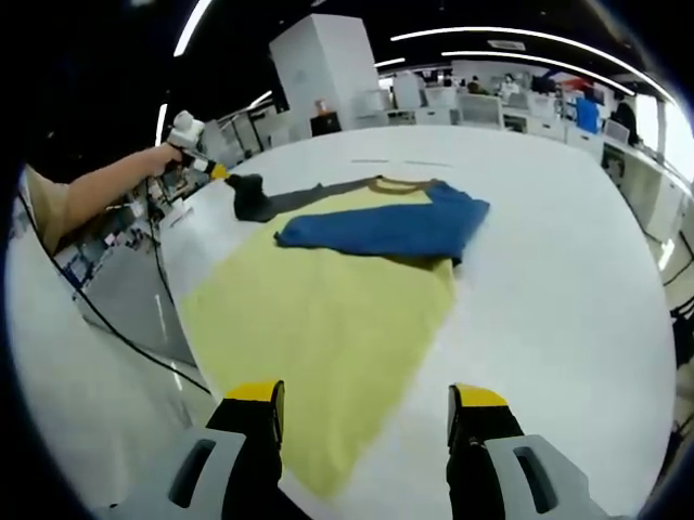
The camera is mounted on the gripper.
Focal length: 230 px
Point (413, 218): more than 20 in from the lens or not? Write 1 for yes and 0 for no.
0

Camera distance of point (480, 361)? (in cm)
14.1 cm

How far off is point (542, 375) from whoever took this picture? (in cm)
11.4 cm

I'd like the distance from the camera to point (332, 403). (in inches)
5.8 in

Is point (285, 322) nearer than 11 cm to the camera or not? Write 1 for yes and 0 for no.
0

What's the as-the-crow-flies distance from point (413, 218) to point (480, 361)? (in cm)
19.9 cm

